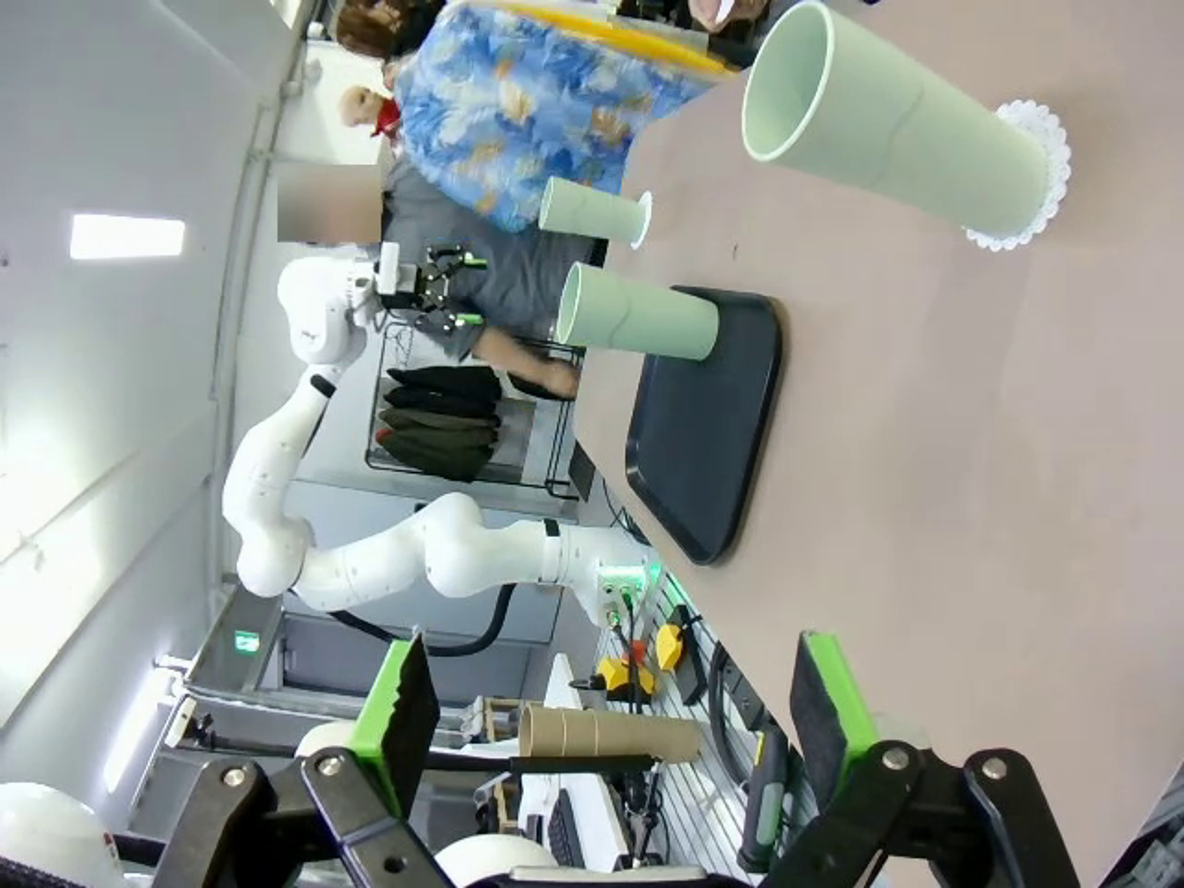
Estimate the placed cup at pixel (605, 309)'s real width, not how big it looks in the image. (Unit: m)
about 0.071m

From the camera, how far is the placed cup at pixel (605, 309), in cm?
about 64.8cm

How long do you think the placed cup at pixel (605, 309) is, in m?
about 0.166m

